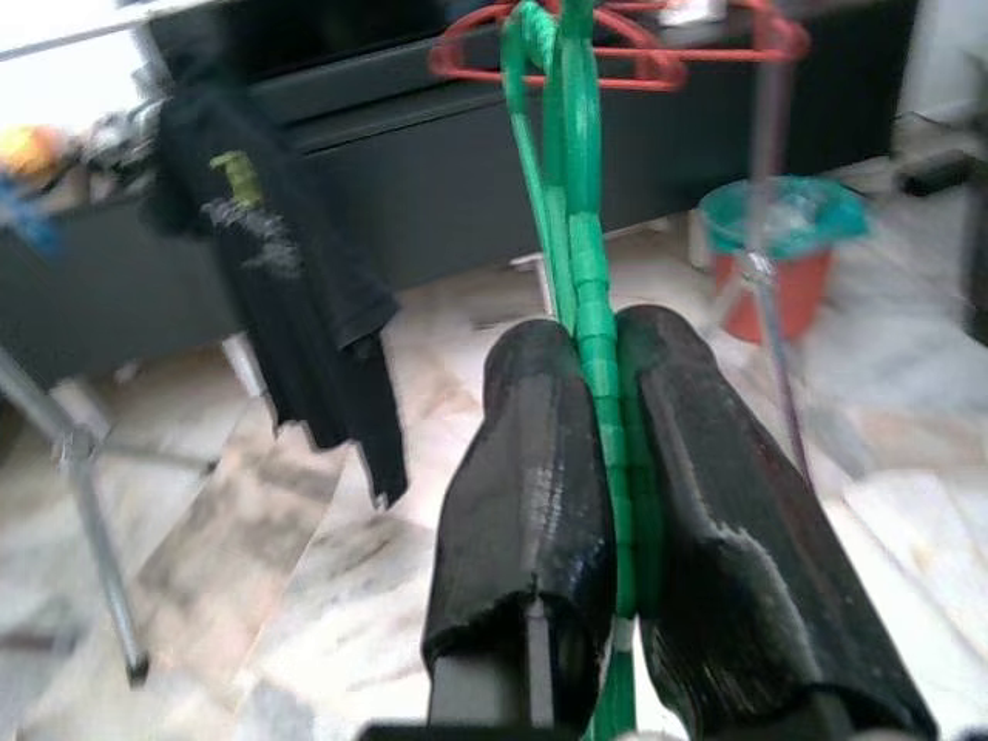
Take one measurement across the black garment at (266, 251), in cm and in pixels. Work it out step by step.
Real size: about 56.9 cm
Endpoints: (172, 100), (405, 472)
Size in the image = sqrt((405 - 172)^2 + (472 - 100)^2) = 439 px
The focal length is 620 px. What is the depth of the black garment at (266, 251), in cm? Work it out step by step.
Distance = focal length * real size / size in the image = 620 * 56.9 / 439 = 80.4 cm
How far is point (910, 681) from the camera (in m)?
0.058
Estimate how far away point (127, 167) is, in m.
1.126
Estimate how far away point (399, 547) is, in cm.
102.8
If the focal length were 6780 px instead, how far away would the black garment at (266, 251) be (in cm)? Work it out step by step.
Distance = focal length * real size / size in the image = 6780 * 56.9 / 439 = 878.8 cm
